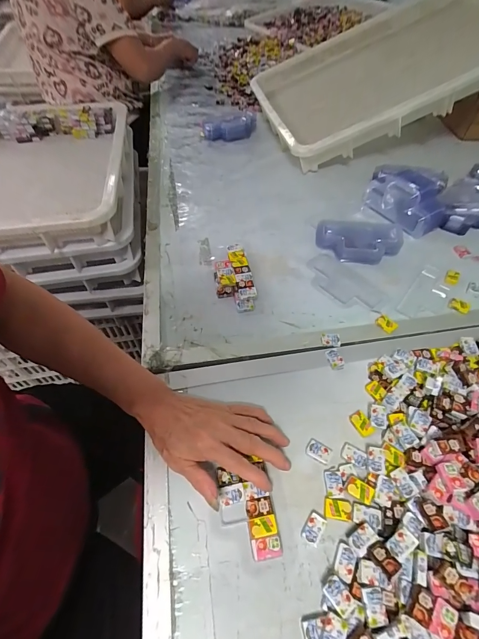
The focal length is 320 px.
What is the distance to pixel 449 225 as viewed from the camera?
1.988ft

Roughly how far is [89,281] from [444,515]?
655 mm

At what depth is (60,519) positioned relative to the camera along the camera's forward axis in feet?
1.16

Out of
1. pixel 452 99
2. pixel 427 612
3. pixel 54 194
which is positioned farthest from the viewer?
pixel 54 194

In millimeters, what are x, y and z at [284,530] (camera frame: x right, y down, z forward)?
(45, 209, 321)

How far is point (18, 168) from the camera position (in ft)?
2.45

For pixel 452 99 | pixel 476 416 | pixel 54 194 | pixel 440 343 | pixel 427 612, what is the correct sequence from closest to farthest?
pixel 427 612, pixel 476 416, pixel 440 343, pixel 452 99, pixel 54 194

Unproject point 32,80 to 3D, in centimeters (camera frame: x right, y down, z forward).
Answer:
(-73.4, -84.6, 115.0)

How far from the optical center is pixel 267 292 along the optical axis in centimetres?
51.0

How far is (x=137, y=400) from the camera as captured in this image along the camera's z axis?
0.34m

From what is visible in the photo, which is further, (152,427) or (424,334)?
(424,334)

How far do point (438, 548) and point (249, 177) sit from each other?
69.8 centimetres

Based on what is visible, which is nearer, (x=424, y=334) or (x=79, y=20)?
(x=424, y=334)

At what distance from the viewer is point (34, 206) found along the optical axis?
767mm

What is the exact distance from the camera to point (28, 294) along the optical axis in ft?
1.12

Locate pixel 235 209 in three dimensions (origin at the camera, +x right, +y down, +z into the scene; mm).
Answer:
(-8, -221, 650)

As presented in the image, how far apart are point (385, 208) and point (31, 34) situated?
101.0 centimetres

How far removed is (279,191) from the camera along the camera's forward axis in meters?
0.70

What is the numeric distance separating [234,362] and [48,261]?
16.65 inches

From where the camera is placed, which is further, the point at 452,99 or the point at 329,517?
the point at 452,99

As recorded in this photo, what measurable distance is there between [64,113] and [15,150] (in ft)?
0.48

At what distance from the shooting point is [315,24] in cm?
116.5

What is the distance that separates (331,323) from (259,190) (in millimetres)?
383
